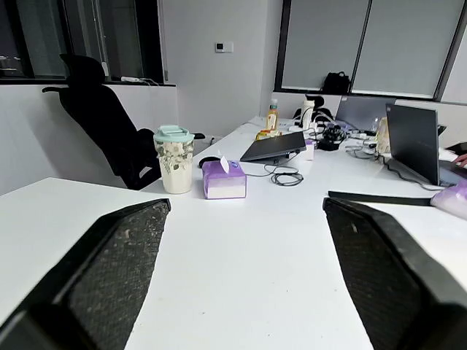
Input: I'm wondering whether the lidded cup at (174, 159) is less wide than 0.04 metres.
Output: No
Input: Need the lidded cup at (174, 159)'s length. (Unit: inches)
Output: Around 6.2 inches
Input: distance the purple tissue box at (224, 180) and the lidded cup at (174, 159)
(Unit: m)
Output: Around 0.121 metres
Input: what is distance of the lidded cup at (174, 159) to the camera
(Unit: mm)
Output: Around 494 millimetres
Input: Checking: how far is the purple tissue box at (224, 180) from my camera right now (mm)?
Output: Around 514 millimetres
